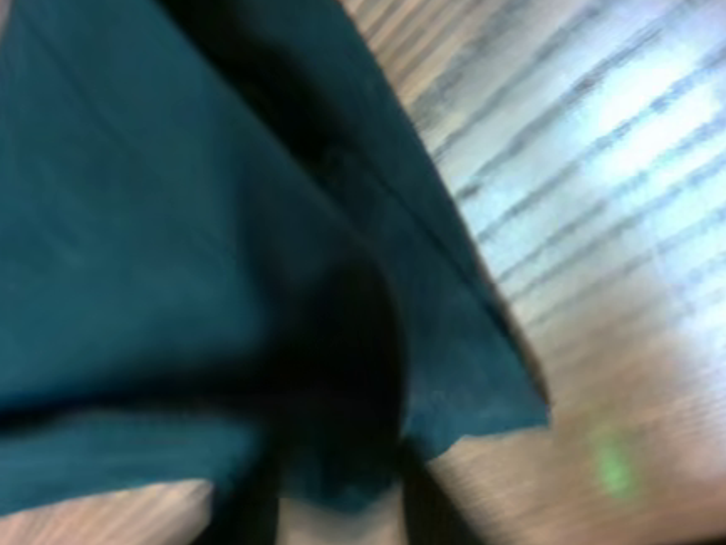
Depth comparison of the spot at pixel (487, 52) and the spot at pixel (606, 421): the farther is the spot at pixel (606, 421).
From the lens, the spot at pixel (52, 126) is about 108 mm away.
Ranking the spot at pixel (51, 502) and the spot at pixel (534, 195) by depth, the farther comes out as the spot at pixel (51, 502).
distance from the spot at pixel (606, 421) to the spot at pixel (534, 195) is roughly 88 mm
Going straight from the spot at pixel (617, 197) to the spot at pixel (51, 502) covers 263 mm.
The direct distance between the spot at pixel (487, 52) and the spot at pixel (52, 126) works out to 87 mm.
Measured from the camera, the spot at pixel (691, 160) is 108 mm away.
